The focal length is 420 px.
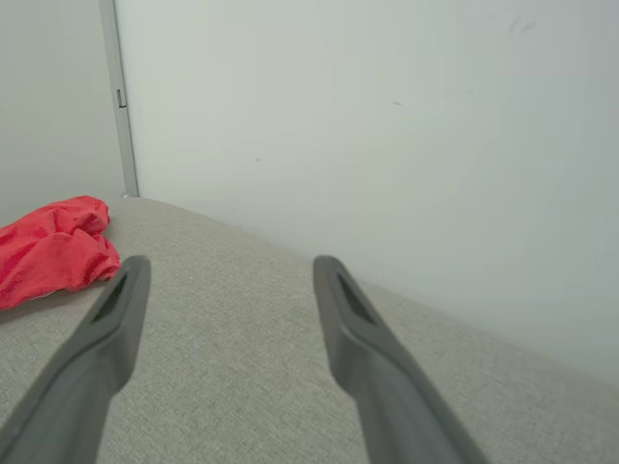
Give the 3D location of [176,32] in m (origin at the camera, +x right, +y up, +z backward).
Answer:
(-0.226, 0.345, -0.679)

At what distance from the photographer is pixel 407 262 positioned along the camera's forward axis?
0.592 metres

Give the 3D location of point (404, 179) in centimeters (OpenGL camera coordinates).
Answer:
(11.7, 6.7, -55.9)

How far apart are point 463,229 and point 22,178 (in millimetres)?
715

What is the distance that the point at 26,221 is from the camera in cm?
37.7

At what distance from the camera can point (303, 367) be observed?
1.036 feet

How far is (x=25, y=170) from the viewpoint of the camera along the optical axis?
659 millimetres

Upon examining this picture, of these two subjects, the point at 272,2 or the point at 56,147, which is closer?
the point at 272,2

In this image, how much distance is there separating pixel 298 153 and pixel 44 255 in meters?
0.394

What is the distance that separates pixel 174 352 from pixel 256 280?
0.135m

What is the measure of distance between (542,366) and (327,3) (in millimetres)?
468

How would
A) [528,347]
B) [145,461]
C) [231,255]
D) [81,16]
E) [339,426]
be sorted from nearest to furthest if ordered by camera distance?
[145,461], [339,426], [231,255], [528,347], [81,16]

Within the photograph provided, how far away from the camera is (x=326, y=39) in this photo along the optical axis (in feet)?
1.822

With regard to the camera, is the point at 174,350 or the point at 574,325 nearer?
the point at 174,350

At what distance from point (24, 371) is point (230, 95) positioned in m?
0.521

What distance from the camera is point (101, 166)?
792 mm

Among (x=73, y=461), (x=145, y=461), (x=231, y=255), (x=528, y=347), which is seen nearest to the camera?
(x=73, y=461)

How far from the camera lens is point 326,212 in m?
0.636

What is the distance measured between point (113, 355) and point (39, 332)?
0.304 meters

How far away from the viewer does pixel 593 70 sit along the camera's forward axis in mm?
434

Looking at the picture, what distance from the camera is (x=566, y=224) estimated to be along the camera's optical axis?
0.484m

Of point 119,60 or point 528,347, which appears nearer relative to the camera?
point 528,347

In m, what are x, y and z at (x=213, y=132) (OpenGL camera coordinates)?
(-0.168, 0.176, -0.708)
